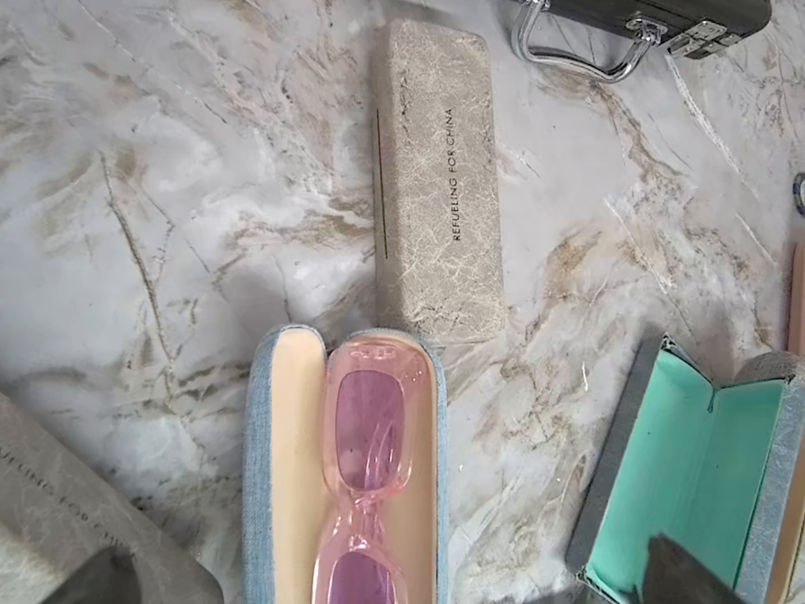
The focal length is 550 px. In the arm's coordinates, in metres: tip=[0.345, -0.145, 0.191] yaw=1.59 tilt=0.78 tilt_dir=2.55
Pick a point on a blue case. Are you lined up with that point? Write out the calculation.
Blue case: pixel (261, 515)
Where the gripper would land if lowered vertically: (194, 432)
Error right in the picture ≈ 0.017 m
Error up in the picture ≈ -0.023 m
Picture right, in the arm's axes = (cos(yaw), sin(yaw)) = (cos(1.59), sin(1.59)) = (-0.019, 1.000)
Picture up, in the arm's axes = (-sin(yaw), cos(yaw)) = (-1.000, -0.019)
Move = error right · picture right + error up · picture up = 0.017 · (-0.019, 1.000) + (-0.023) · (-1.000, -0.019) = (0.023, 0.017) m
Goal = tip + move = (0.345, -0.145) + (0.023, 0.017) = (0.368, -0.128) m
Distance to move = √(0.023² + 0.017²) = 0.029 m
Lined up (within 0.02 m)? 0.029 ≥ 0.02, so no
